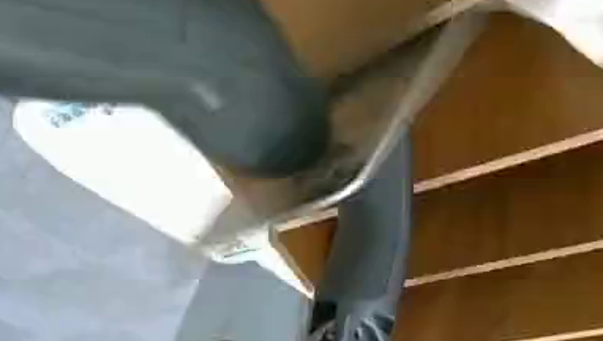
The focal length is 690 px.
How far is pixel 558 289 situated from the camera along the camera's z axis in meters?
0.16

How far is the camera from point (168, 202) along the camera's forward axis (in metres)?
0.27

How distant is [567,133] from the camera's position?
0.429ft

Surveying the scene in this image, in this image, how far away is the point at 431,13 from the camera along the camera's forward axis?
0.13m
